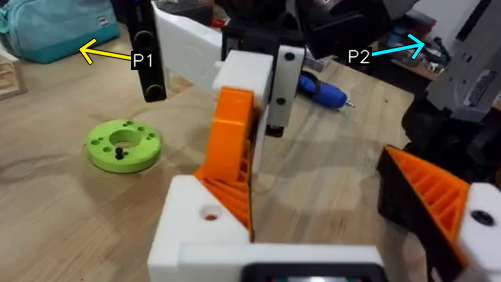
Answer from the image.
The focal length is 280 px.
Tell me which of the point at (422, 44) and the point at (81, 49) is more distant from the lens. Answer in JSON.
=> {"answer": "point at (422, 44)"}
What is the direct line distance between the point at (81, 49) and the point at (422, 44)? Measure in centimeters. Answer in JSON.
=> {"answer_cm": 182.7}
